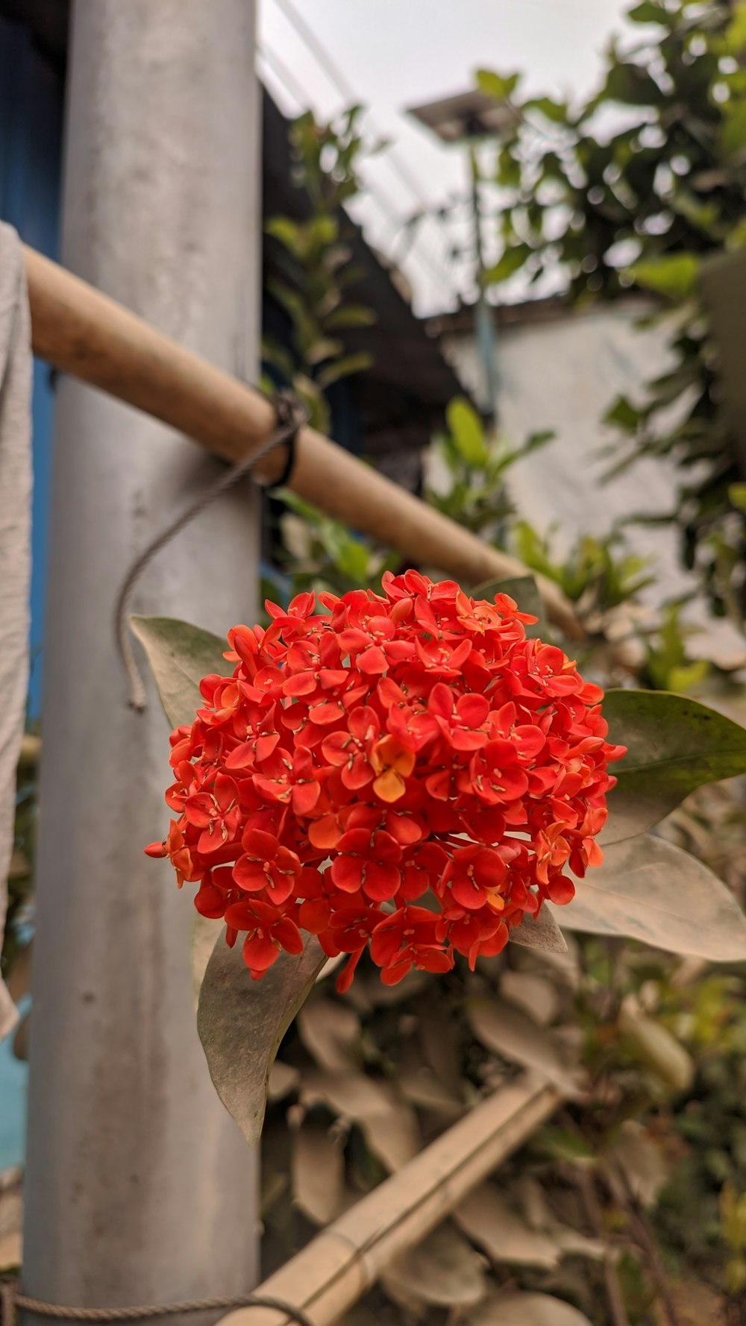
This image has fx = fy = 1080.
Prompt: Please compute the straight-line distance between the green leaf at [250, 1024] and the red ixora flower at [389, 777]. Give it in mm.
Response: 70

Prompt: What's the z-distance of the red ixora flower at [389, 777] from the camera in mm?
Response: 240

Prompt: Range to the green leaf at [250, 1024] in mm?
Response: 255

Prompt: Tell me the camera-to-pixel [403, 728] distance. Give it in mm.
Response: 241

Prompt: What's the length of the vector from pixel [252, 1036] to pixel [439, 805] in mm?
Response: 70

